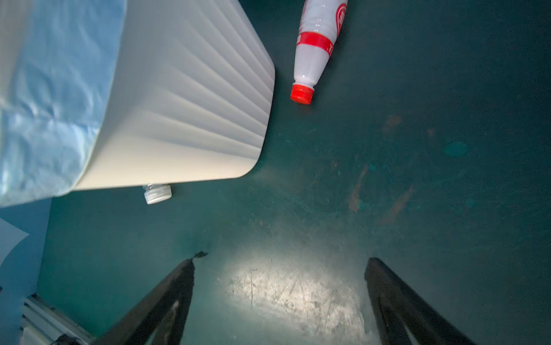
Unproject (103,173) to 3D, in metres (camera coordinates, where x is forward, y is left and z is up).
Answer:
(0.118, 0.106, -0.008)

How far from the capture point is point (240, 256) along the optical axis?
0.296m

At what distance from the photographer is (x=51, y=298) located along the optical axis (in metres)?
0.490

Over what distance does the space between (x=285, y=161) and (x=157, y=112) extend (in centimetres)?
18.4

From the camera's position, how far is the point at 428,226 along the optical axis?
21.3cm

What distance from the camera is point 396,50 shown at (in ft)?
0.797

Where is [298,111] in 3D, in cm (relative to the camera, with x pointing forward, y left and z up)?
(28.5, -3.2, 6.6)

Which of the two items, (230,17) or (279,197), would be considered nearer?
(230,17)

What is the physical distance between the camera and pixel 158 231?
369mm

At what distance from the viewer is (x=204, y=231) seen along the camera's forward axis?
32.7 cm

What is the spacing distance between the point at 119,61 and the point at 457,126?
0.301 metres

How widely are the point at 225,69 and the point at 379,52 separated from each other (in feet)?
0.656

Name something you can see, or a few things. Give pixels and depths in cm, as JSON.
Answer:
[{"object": "red-capped bottle", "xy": [317, 44], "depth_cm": 23.9}]

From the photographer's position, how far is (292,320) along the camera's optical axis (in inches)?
10.15

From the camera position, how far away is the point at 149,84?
12.0 centimetres

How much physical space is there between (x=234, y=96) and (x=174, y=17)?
8.3 cm

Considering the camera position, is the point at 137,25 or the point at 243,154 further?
the point at 243,154

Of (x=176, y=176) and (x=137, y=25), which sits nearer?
(x=137, y=25)
